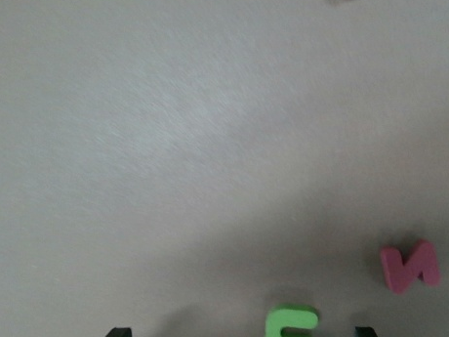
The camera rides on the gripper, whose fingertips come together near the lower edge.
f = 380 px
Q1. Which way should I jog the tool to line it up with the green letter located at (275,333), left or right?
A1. Right

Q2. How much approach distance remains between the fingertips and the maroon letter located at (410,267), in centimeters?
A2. 1.8 cm

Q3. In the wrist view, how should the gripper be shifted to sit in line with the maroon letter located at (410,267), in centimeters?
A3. Right 7.8 cm; up 2.5 cm

